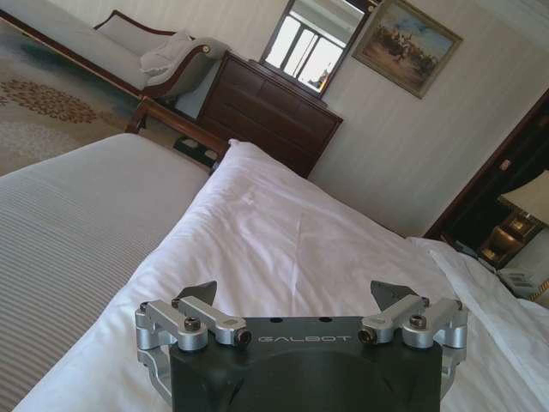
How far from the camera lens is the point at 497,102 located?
3297 millimetres

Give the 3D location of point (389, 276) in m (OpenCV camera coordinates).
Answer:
(0.400, 0.232, 1.186)

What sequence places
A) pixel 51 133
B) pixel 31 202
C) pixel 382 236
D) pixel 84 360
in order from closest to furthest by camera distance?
pixel 84 360, pixel 31 202, pixel 382 236, pixel 51 133

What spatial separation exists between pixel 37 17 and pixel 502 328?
3.61 metres

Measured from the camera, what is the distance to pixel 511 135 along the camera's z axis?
3.29 m

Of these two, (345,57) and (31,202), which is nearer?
(31,202)

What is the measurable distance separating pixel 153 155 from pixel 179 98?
89.67 inches

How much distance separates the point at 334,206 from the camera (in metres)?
1.54

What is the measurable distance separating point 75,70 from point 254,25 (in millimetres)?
1747

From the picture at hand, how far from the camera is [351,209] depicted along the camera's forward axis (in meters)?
1.68

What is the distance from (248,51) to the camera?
3295mm

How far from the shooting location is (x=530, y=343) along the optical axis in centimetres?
117.2

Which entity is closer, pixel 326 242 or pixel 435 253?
pixel 326 242

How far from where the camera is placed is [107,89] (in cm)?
319.3

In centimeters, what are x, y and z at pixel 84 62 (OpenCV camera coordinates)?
(-155.1, -120.5, 271.7)

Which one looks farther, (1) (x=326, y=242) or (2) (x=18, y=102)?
(2) (x=18, y=102)

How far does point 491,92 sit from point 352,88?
1.34 metres

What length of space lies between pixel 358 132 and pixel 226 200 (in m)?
2.76

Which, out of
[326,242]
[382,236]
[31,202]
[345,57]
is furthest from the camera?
[345,57]

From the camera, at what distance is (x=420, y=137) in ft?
11.43

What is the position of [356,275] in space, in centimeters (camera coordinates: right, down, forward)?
(25.5, 20.4, 107.2)

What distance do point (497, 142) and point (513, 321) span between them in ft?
9.10

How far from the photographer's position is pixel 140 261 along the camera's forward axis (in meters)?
0.91
